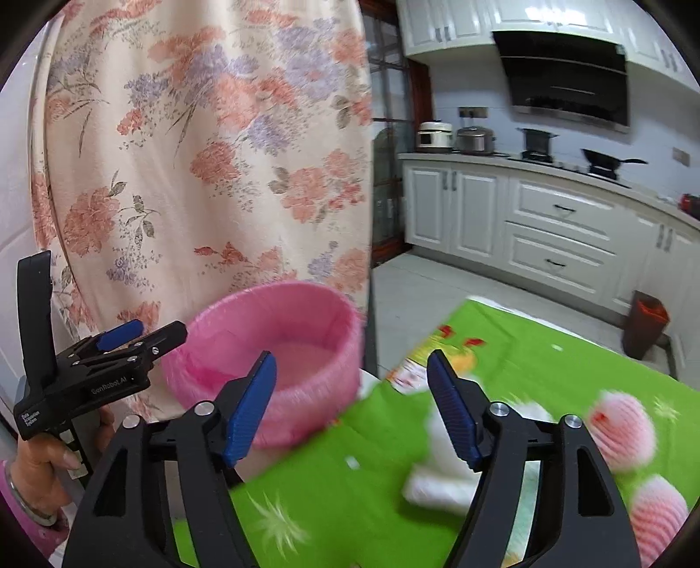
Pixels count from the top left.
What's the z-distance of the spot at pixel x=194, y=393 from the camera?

around 20cm

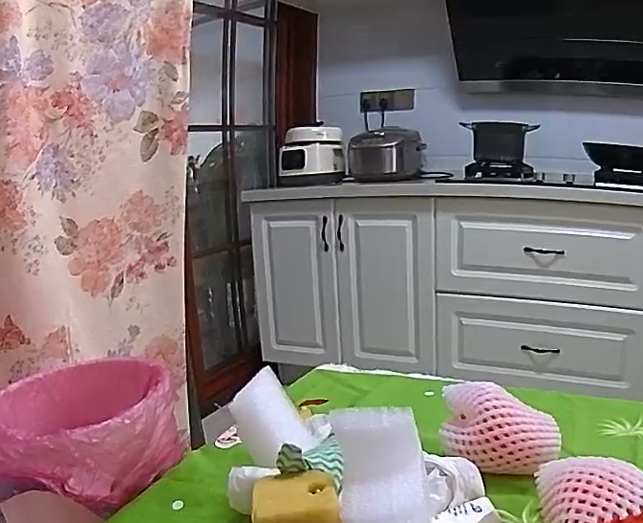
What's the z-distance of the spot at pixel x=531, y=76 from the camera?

around 213cm

